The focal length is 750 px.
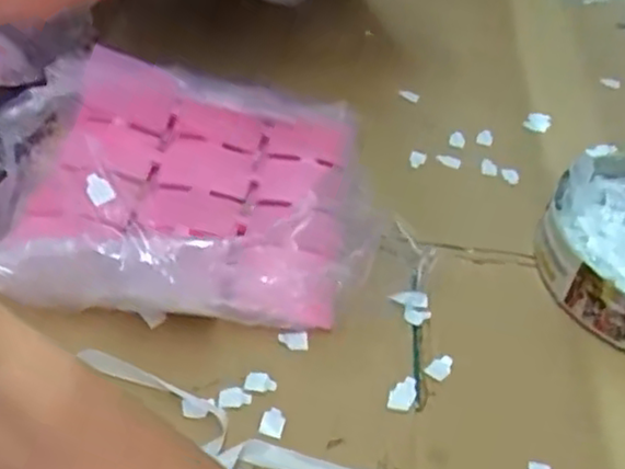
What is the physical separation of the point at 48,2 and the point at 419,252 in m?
0.464

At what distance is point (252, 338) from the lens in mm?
662

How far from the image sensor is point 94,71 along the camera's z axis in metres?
0.843

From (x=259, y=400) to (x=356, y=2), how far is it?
72.4cm

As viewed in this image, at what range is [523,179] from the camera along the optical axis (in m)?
0.906

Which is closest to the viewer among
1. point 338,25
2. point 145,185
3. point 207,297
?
point 207,297

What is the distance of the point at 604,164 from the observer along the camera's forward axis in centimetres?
88.2

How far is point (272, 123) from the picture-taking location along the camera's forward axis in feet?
2.887

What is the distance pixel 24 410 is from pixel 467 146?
72.6 centimetres

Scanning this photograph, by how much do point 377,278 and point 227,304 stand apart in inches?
6.50

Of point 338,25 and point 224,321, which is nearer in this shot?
point 224,321

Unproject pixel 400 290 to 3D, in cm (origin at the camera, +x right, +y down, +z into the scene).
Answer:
(8.6, 5.7, 73.2)

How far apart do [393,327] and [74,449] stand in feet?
1.336

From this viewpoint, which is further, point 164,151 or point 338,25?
point 338,25

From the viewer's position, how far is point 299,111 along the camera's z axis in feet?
2.923

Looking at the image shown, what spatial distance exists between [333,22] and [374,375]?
2.129 feet

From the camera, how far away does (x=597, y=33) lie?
126.6 centimetres

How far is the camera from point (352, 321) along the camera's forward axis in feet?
2.276

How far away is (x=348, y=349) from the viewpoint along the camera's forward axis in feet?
2.208

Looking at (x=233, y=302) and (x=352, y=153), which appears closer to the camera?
(x=233, y=302)

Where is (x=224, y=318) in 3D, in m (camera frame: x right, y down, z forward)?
(-0.078, 0.075, 0.659)

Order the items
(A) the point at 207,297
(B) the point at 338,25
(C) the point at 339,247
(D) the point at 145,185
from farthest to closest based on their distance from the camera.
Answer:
1. (B) the point at 338,25
2. (D) the point at 145,185
3. (C) the point at 339,247
4. (A) the point at 207,297

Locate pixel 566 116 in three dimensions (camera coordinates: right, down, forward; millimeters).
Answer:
(447, -201, 1360)
